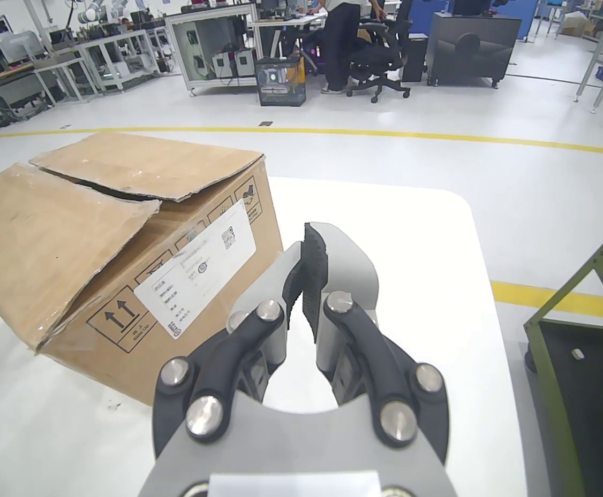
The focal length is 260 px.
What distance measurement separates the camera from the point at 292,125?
2273mm

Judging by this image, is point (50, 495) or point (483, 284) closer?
point (50, 495)

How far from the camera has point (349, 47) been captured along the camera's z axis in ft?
7.898

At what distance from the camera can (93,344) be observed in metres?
0.167

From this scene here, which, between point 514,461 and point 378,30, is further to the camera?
point 378,30

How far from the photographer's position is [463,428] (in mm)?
220

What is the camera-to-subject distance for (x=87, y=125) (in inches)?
113.78

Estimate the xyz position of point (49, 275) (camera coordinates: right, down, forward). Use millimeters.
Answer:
(-174, 19, 172)

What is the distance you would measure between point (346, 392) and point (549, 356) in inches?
37.95

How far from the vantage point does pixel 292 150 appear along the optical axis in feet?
6.406

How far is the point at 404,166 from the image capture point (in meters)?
1.666

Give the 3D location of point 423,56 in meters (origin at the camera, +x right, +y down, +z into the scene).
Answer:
(1.382, -2.193, 2.742)

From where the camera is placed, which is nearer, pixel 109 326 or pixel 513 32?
pixel 109 326

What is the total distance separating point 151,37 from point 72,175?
18.888ft

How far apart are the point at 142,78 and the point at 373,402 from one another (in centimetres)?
575.4

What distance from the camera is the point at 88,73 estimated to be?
145.03 inches

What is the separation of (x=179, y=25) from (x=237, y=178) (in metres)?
3.918
